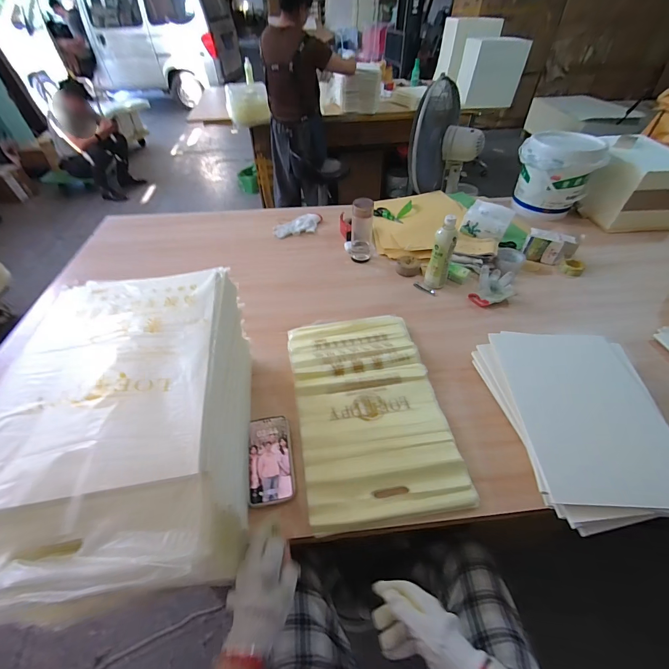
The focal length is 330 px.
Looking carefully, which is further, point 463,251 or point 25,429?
point 463,251

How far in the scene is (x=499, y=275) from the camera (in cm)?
98.2

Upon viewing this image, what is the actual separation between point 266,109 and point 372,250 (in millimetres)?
1559

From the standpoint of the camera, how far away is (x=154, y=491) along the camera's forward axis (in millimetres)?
344

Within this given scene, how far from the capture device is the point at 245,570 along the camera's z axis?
43.8 cm

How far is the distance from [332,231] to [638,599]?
1.726 metres

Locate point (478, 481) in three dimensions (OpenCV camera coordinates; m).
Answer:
(0.265, 0.272, 0.601)

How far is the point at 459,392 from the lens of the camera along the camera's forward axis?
0.734m

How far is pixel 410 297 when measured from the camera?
0.952m

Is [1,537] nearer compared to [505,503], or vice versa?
[1,537]

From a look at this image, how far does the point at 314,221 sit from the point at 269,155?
4.659ft

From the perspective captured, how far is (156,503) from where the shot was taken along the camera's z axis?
1.112ft

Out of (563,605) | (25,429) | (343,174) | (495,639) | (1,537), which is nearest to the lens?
(1,537)

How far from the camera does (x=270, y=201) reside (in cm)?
248.8

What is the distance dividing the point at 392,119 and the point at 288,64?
39.72 inches

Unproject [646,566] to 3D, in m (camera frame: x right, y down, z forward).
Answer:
(1.115, 0.829, 1.166)

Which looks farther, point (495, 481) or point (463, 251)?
point (463, 251)

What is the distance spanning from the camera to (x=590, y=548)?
48.95 inches

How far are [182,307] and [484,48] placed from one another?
2.550 meters

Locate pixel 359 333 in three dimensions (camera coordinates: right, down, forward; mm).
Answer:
(62, -3, 811)

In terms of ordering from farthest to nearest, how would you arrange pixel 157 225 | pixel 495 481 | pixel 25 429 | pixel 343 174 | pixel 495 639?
1. pixel 343 174
2. pixel 157 225
3. pixel 495 481
4. pixel 495 639
5. pixel 25 429

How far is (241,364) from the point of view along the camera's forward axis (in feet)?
2.154

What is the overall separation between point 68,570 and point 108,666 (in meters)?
1.133
